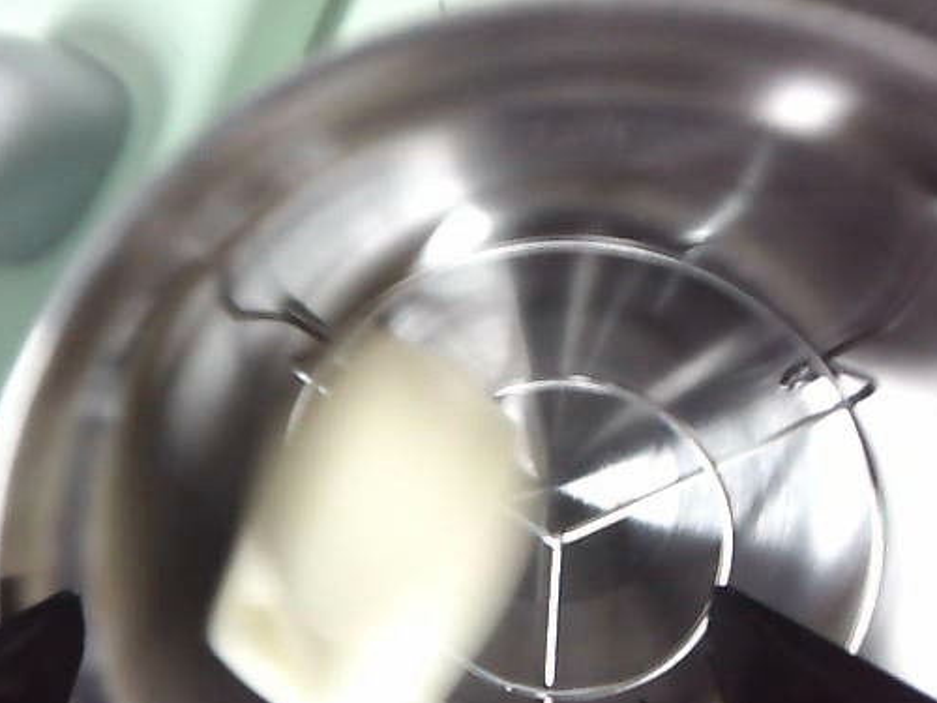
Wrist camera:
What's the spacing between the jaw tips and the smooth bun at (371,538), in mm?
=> 12
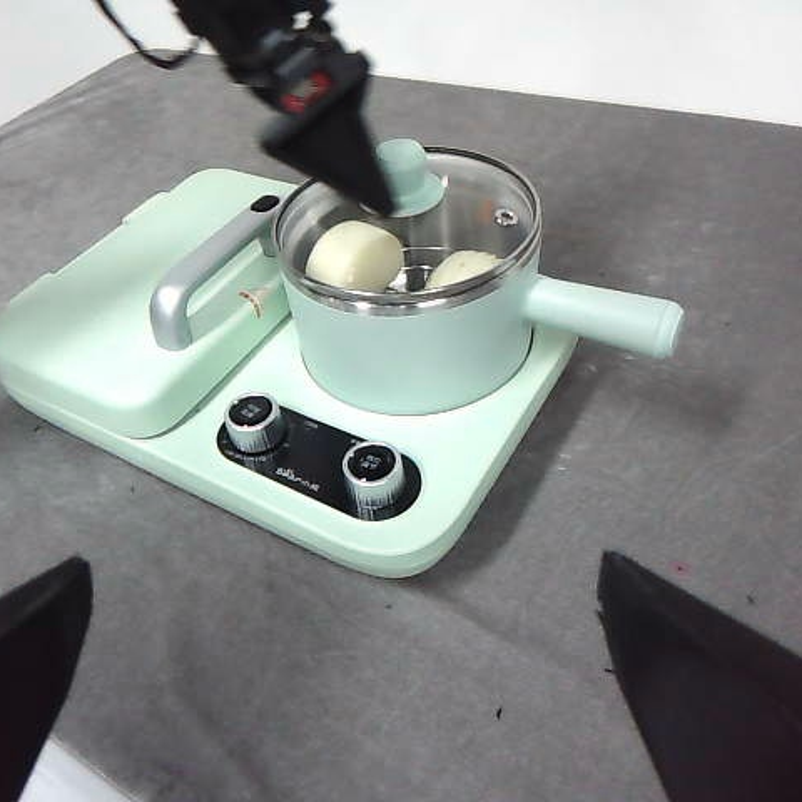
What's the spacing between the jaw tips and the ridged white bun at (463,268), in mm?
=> 330
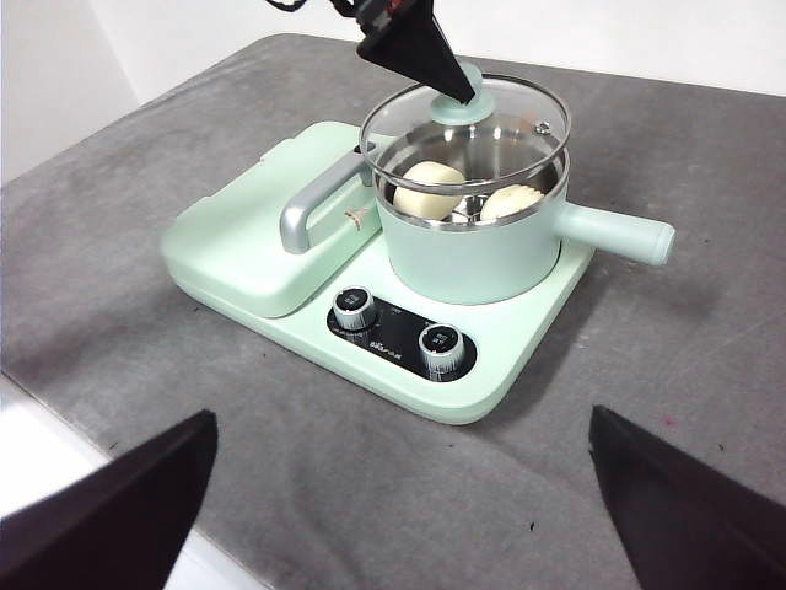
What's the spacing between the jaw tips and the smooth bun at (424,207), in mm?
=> 328
